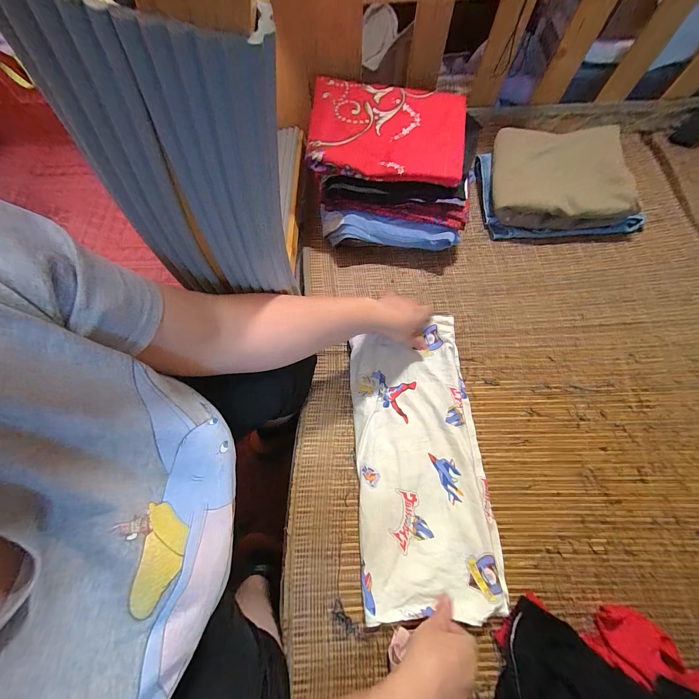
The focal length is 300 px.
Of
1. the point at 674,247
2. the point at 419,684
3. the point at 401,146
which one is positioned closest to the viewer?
the point at 419,684

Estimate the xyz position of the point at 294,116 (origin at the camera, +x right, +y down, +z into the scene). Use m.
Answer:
(-0.110, -0.460, 0.587)

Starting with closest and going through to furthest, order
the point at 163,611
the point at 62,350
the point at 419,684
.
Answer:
the point at 62,350 < the point at 163,611 < the point at 419,684

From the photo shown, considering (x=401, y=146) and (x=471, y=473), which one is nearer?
(x=471, y=473)

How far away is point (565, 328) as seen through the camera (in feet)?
1.71

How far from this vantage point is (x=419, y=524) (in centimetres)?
41.9

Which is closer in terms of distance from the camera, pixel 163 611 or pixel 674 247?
pixel 163 611

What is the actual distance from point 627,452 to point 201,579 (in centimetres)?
57.9

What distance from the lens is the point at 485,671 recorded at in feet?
1.23

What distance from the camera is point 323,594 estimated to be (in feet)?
1.28

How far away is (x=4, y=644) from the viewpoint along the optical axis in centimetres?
14.6

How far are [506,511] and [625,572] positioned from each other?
16.0 cm

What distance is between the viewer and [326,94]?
49.9 centimetres

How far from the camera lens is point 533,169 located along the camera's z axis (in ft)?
1.84

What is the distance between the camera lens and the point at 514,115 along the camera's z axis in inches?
24.27

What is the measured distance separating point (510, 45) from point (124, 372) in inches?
29.55

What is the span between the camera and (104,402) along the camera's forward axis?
193 mm

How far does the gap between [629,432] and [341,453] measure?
1.460 feet

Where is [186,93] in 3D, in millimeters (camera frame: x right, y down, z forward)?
(-92, -144, 167)

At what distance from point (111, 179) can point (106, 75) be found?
7.8 cm

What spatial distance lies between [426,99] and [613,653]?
0.82 m

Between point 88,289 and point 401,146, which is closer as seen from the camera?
point 88,289

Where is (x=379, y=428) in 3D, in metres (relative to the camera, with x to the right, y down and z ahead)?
(0.047, 0.122, 0.459)
